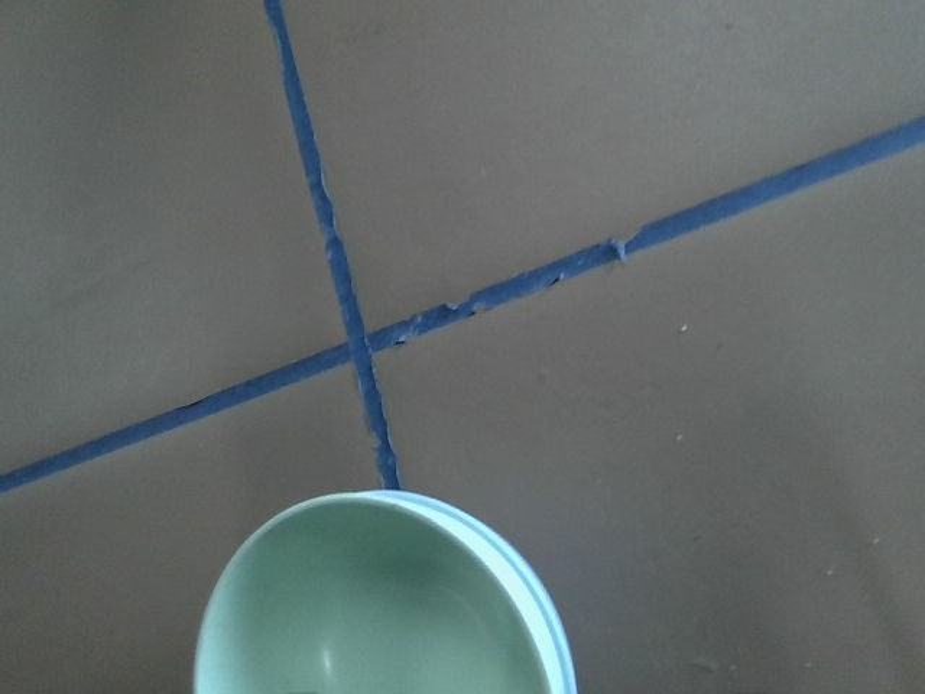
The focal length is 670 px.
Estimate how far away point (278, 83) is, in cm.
35.9
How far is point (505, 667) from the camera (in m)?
0.259
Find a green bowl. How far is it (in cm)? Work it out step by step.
Position in the image: (367, 592)
Endpoints: (213, 592), (545, 592)
Span in pixels = 545 - 213 = 332 px
Physical span ≈ 12.9 cm
Depth = focal length × physical span / span in pixels = 670 × 12.9 / 332 = 26.0 cm
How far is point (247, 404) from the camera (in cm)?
33.1
